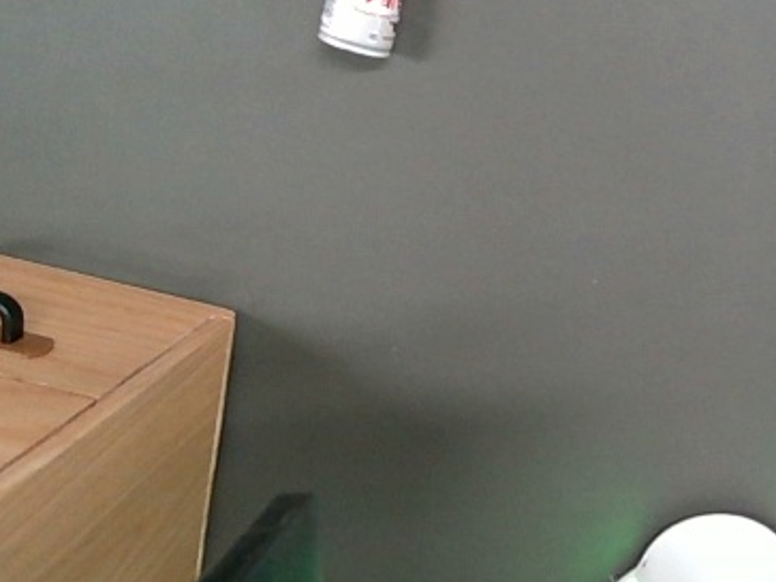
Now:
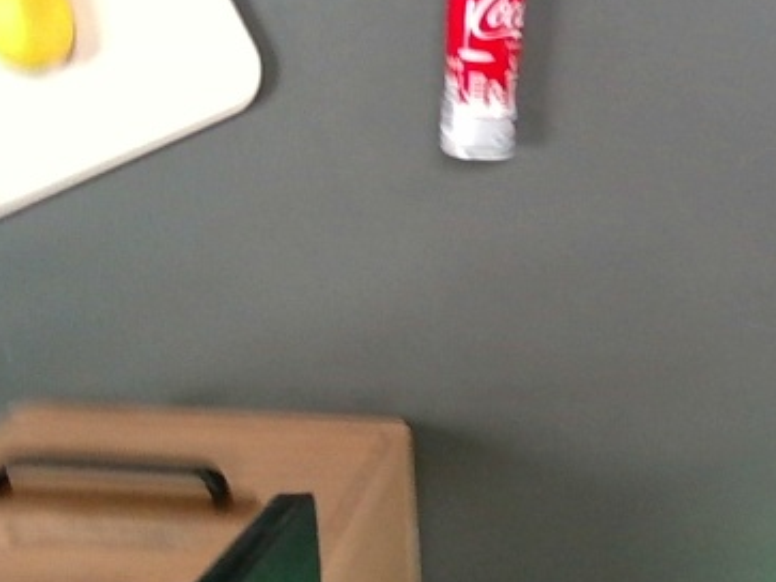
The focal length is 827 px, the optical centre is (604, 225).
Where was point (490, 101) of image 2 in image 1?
out of view
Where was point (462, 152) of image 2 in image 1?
[336, 40]
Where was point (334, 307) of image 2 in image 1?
[184, 179]
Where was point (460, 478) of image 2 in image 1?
[278, 378]
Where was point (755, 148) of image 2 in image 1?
[624, 105]
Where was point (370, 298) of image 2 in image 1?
[223, 177]
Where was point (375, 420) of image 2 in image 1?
[203, 302]
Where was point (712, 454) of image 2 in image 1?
[531, 400]
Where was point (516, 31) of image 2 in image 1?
out of view
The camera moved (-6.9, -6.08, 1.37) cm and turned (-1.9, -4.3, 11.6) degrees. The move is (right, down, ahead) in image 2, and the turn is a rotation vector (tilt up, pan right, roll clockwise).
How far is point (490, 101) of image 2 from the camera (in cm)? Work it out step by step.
In image 1: out of view, so can't triangulate
Depth by eye: about 54.9 cm
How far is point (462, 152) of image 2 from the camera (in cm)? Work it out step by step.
In image 1: (336, 40)
Lens distortion: small
Without the rotation = (336, 40) rotated by (1.9, 4.3, -11.6) degrees = (367, 66)
Disparity in x = 367 - 462 = -95 px
Pixels from centre = 367 - 604 = -237 px
Depth = (focal length * move right - pixels from centre * move ahead) / disparity = (827 * (-6.9) - (-237) * 1.37) / (-95) = (-5706.3 - (-324.69)) / (-95) = -5381.61 / (-95) = 56.6 cm
